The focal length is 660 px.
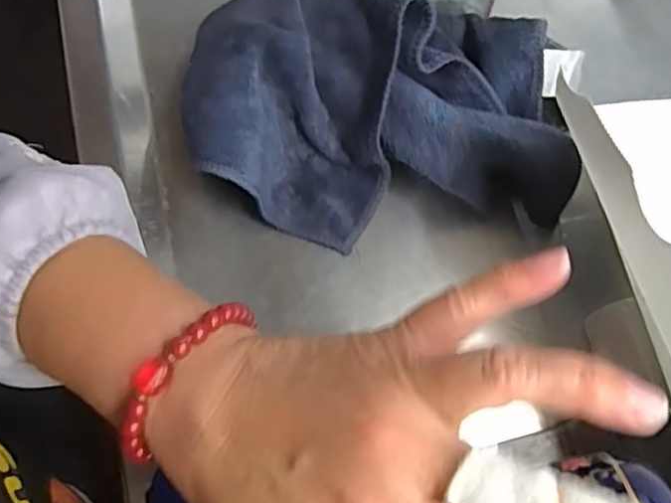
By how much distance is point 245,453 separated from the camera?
20.3 cm

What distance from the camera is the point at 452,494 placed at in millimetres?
187

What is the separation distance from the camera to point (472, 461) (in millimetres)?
189

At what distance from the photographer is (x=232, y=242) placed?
0.380m

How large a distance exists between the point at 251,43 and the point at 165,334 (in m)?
0.192

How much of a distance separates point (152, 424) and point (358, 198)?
20.0cm

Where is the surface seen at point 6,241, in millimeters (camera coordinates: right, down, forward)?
(-126, -4, 251)

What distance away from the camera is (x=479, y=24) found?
1.314ft

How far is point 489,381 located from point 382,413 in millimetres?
33

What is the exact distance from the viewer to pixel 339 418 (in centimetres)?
19.9

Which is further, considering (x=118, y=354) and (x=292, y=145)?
(x=292, y=145)

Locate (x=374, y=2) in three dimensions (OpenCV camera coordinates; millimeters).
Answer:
(21, -134, 359)

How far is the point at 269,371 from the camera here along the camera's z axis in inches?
8.75

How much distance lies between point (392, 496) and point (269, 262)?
0.209 m

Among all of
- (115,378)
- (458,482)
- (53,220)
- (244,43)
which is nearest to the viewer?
(458,482)

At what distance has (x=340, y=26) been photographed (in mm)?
370

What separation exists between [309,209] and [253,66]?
0.276 feet

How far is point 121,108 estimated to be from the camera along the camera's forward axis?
545 mm

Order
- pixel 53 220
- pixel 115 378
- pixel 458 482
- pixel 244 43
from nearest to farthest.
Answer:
1. pixel 458 482
2. pixel 115 378
3. pixel 53 220
4. pixel 244 43

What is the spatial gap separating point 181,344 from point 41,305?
2.46 inches

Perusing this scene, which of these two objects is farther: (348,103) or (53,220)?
(348,103)

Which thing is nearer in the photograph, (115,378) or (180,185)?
(115,378)

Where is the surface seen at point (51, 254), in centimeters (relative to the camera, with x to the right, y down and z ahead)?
(-11.2, 0.1, 25.9)
